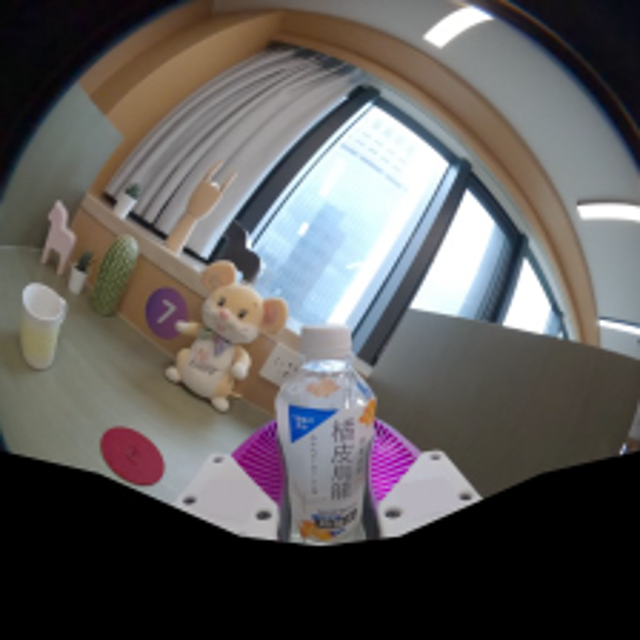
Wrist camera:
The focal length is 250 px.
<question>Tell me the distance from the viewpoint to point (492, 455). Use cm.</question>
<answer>21.2cm.</answer>
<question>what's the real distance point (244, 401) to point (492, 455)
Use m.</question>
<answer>0.519m.</answer>
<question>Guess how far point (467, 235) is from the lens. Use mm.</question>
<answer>1313mm.</answer>
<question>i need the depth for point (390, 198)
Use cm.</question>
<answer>123.8cm.</answer>
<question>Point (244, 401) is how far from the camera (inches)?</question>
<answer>21.7in.</answer>
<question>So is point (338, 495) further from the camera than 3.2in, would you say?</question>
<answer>Yes.</answer>
